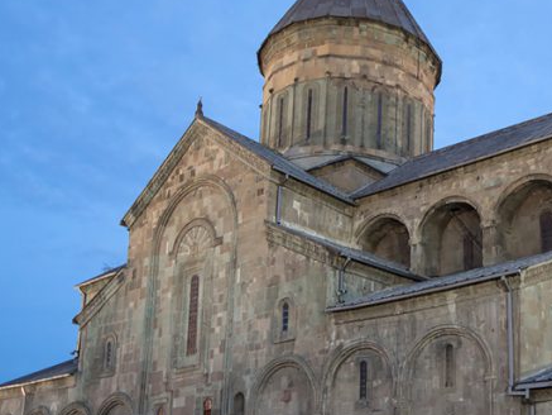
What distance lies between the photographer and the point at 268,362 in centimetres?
2430

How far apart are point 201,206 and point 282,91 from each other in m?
8.42

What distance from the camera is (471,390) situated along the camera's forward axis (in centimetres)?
1990

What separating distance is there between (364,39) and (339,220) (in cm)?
878

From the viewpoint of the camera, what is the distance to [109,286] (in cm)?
3003

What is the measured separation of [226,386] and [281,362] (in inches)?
77.4

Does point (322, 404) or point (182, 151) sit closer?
point (322, 404)

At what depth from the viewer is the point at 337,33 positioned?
113 ft

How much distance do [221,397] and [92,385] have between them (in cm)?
583

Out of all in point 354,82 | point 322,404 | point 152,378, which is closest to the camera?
point 322,404

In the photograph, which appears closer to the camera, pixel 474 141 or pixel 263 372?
pixel 263 372

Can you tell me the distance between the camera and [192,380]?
86.2ft

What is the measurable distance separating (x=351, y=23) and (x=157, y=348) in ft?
45.5

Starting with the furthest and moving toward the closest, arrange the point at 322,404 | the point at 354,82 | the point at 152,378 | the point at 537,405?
the point at 354,82 → the point at 152,378 → the point at 322,404 → the point at 537,405

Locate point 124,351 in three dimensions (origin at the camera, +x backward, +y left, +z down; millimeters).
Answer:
(-28716, 4462, 4265)

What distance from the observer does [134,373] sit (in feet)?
91.9

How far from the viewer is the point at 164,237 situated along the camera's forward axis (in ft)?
95.6

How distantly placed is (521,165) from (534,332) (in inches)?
251

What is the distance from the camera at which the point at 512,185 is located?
81.7ft

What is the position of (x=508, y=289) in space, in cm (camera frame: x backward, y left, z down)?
(-1975, -492, 171)

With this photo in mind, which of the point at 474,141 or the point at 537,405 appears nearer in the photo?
the point at 537,405

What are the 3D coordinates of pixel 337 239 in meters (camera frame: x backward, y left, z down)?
(-28.12, -1.83, 0.95)

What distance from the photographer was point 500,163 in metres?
25.4
